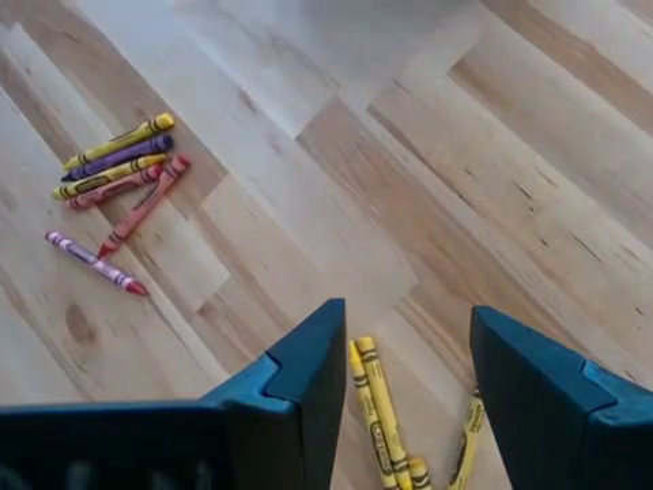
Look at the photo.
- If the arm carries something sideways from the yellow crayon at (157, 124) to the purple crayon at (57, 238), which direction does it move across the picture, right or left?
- left
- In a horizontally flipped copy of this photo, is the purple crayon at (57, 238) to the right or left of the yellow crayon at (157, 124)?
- right
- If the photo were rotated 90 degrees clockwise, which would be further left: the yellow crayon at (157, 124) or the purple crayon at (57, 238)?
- the purple crayon
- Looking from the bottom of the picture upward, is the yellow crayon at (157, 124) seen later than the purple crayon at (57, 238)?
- yes
